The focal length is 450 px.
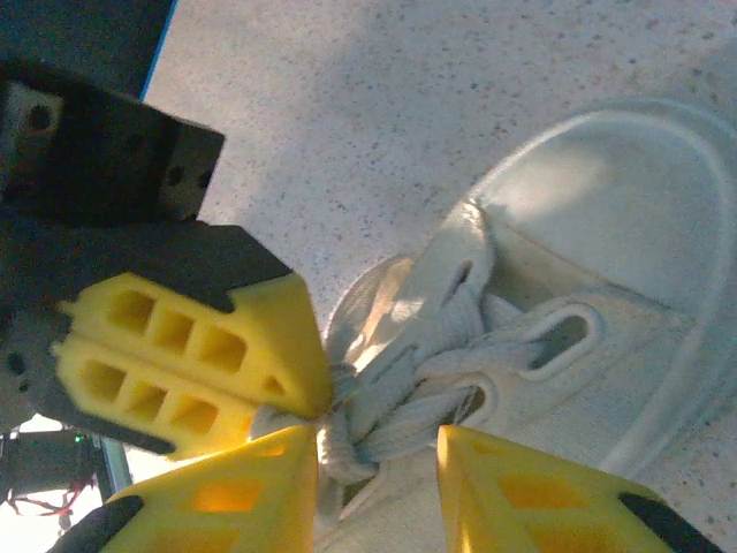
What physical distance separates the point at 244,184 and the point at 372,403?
26.7 centimetres

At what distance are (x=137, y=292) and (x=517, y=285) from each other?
0.098m

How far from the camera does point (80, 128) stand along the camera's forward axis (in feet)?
0.378

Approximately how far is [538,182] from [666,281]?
0.041 metres

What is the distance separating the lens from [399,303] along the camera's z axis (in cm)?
14.8

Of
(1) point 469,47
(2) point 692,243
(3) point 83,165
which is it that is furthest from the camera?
(1) point 469,47

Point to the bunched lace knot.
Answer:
[346, 445]

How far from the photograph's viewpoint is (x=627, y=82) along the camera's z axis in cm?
16.0

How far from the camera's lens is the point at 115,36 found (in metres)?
0.582

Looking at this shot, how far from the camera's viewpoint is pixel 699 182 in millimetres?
99

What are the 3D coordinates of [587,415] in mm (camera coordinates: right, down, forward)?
(52, 32, 108)

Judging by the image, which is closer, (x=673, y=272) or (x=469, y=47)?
(x=673, y=272)

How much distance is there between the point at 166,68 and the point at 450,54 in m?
0.444

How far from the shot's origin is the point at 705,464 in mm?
128

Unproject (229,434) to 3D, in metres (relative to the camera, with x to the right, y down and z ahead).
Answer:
(-0.036, 0.039, 0.114)

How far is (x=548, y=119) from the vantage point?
179 mm

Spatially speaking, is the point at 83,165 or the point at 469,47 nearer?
the point at 83,165

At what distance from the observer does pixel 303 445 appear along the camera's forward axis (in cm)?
8.0
